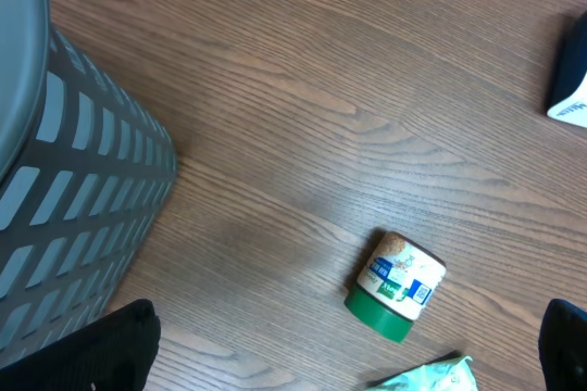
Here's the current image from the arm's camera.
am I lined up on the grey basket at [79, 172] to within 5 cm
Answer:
nope
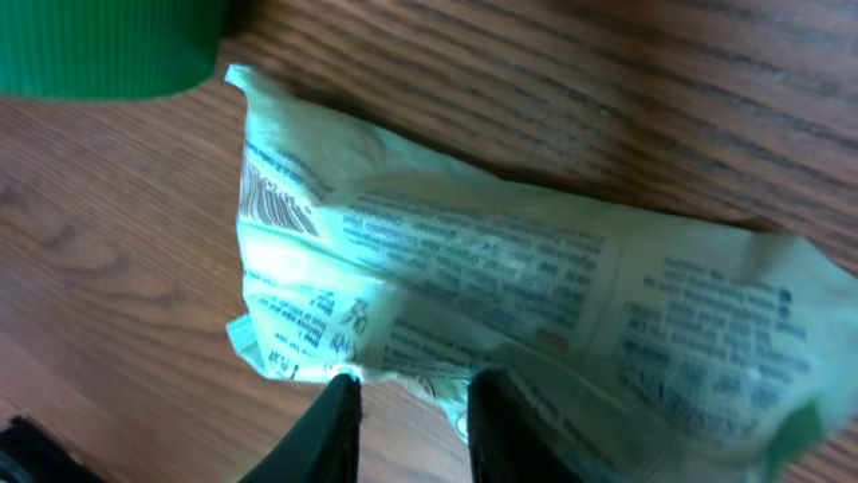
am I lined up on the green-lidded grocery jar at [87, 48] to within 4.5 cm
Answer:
nope
